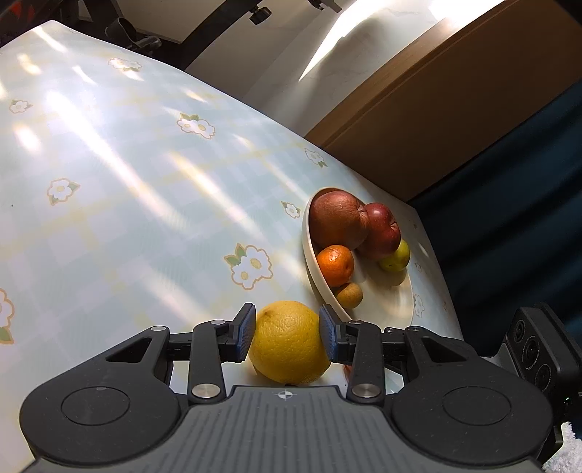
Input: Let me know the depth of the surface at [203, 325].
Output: Depth: 9 cm.
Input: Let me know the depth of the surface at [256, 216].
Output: Depth: 24 cm.
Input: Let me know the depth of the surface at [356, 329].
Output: Depth: 10 cm.
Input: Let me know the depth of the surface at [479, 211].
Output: Depth: 53 cm.
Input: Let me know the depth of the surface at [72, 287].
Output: Depth: 10 cm.
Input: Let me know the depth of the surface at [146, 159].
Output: Depth: 18 cm.
